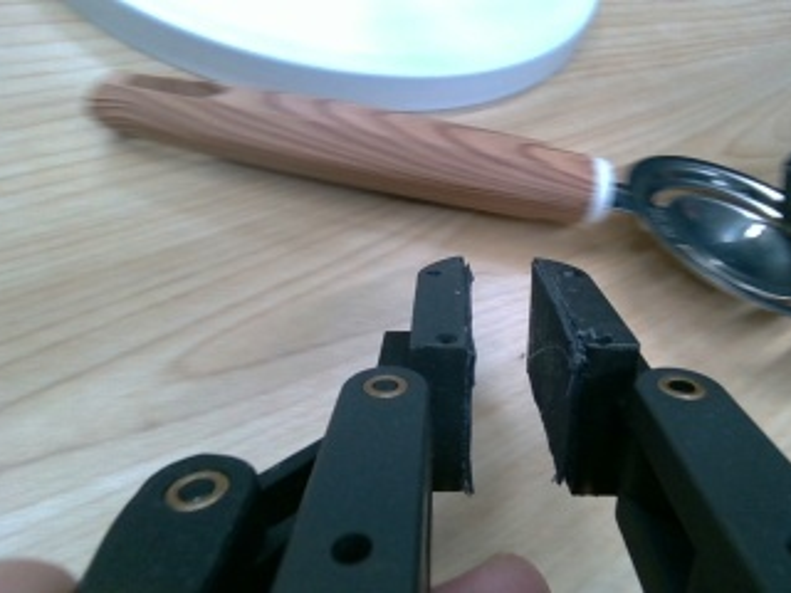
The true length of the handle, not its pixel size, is 12 cm.
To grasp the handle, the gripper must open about 2 cm.
